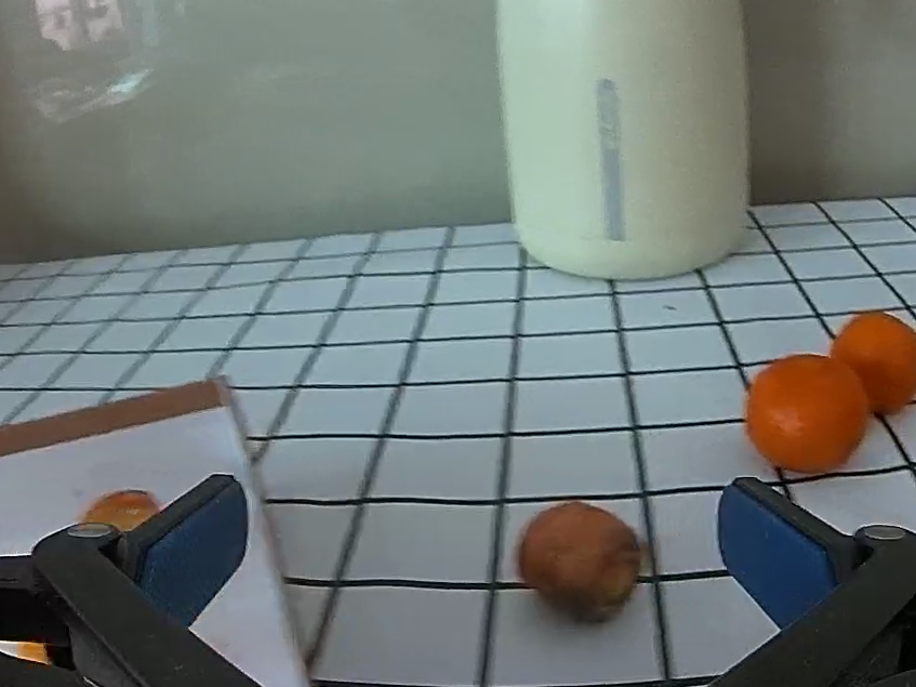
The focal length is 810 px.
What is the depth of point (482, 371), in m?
0.341
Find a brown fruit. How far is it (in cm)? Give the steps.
Location: (580, 563)
Opposite edges: (546, 604), (613, 514)
Apparent span = sqrt((613 - 546)^2 + (604 - 514)^2) = 112 px
Actual span ≈ 3.0 cm
Distance from the camera = focal length * actual span / apparent span = 810 * 3.0 / 112 = 21.7 cm
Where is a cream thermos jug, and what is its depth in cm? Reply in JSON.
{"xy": [621, 32], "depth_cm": 36.0}
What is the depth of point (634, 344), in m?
0.349
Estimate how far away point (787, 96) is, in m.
0.497
